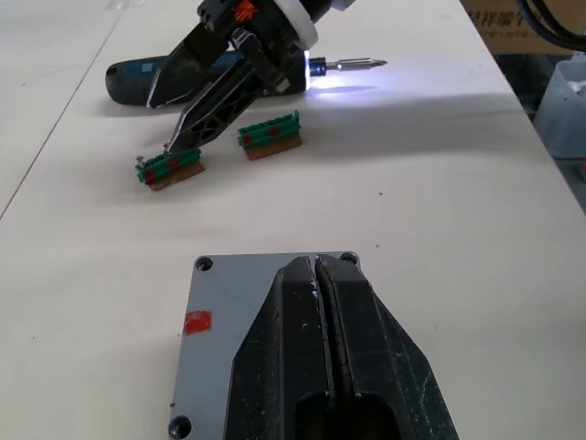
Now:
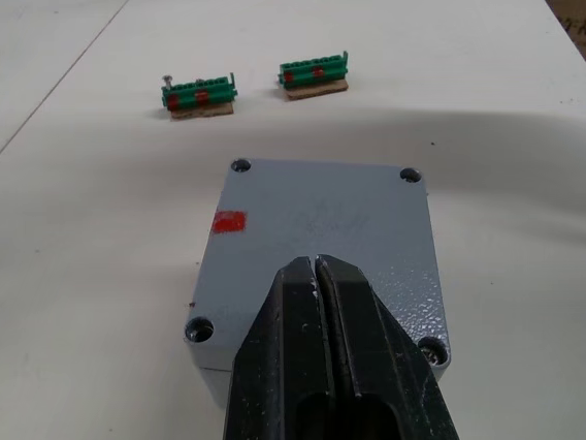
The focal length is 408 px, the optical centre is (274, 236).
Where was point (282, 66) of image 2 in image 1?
[239, 131]
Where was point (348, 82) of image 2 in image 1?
[302, 137]
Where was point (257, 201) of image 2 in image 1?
[223, 302]
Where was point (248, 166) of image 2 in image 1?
[210, 264]
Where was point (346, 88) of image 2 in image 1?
[300, 143]
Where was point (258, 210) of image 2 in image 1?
[224, 310]
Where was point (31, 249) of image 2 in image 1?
[33, 335]
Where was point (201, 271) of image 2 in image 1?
[183, 372]
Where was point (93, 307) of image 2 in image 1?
[95, 386]
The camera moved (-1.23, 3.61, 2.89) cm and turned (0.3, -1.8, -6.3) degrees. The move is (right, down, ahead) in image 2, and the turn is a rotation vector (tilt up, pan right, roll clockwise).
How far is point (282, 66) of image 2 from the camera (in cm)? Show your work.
Same point in image 1: (239, 131)
Lens distortion: small
Corrected for the turn = (239, 131) rotated by (-0.3, 1.8, 6.3) degrees = (263, 131)
Shift in y = 131 - 66 = 65 px
Pixels from centre = 131 - 236 = -105 px
Depth = (focal length * move down - pixels from centre * move ahead) / shift = (408 * 3.61 - (-105) * 2.89) / 65 = (1472.88 - (-303.45)) / 65 = 1776.33 / 65 = 27.3 cm
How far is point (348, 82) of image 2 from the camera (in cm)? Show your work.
Same point in image 1: (302, 137)
Lens distortion: small
Corrected for the turn = (302, 137) rotated by (-0.3, 1.8, 6.3) degrees = (325, 143)
Shift in y = 143 - 82 = 61 px
Pixels from centre = 143 - 236 = -93 px
Depth = (focal length * move down - pixels from centre * move ahead) / shift = (408 * 3.61 - (-93) * 2.89) / 61 = (1472.88 - (-268.77)) / 61 = 1741.65 / 61 = 28.6 cm
